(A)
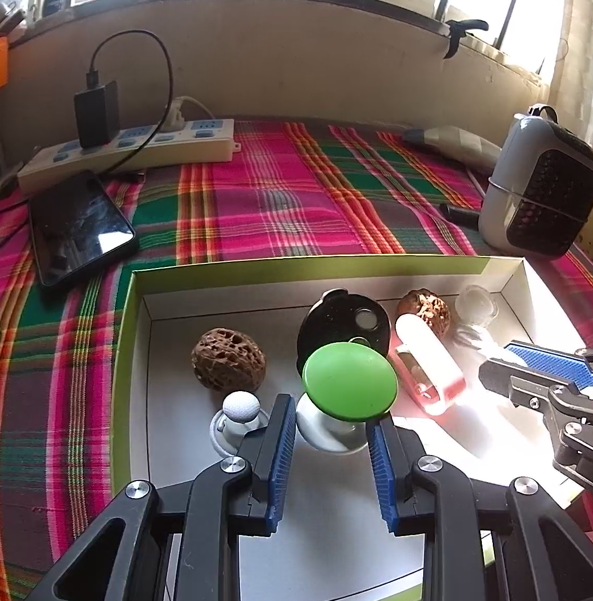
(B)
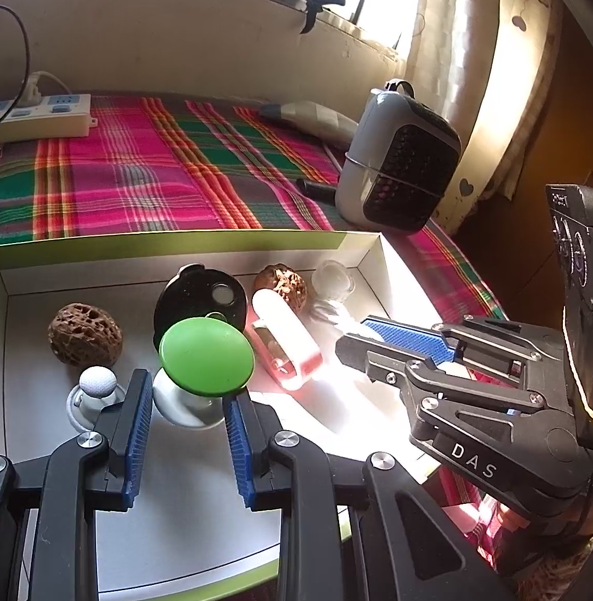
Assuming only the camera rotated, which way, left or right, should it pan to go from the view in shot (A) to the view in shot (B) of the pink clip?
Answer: Right.
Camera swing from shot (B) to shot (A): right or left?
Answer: Left.
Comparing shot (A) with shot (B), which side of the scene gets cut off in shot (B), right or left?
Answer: Left.
